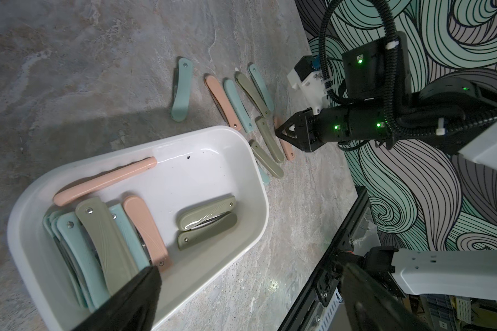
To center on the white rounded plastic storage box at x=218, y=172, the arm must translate left.
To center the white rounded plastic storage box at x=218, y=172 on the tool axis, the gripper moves 0.05 m to the left and 0.06 m down.
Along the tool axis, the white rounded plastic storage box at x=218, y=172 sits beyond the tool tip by 0.21 m.
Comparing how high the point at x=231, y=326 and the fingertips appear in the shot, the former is lower.
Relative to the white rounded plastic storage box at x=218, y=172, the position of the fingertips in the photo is lower.
